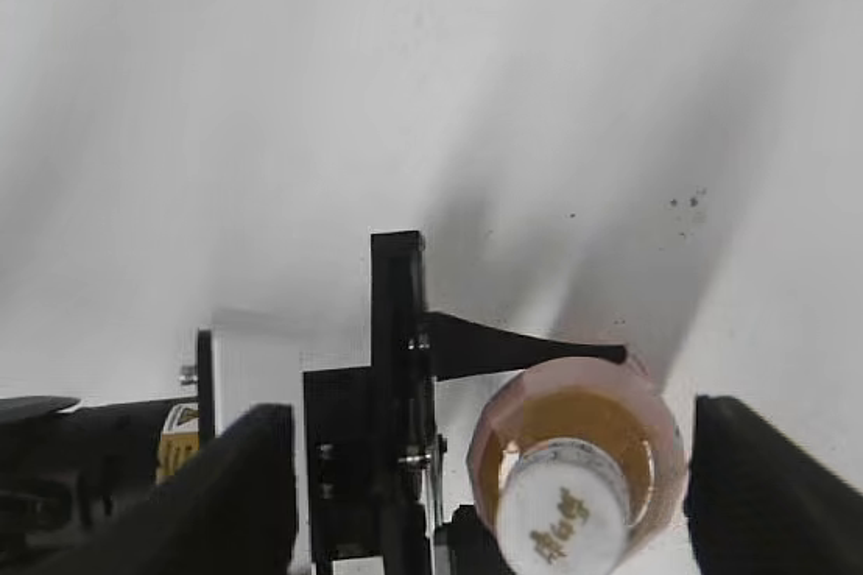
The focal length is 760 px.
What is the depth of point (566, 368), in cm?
22.7
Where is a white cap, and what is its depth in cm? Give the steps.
Pixel: (563, 516)
Opposite edges: (497, 515), (628, 515)
Span in pixels = 628 − 497 = 131 px
Real span ≈ 2.9 cm
Distance = focal length × real span / span in pixels = 760 × 2.9 / 131 = 16.8 cm
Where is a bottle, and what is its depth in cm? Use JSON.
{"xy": [577, 458], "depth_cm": 17.0}
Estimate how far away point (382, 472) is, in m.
0.242
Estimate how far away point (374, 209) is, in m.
0.402
